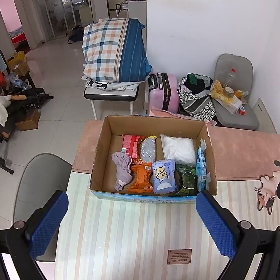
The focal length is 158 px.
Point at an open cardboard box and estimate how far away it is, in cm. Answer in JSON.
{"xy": [99, 156], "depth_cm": 46.6}
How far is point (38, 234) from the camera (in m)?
0.067
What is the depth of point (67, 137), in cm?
149.7
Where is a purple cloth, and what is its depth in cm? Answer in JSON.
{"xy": [121, 170], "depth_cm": 46.9}
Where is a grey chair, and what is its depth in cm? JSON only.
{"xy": [40, 176], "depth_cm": 44.5}
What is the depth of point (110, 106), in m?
1.694
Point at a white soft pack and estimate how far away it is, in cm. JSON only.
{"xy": [179, 149], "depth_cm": 48.6}
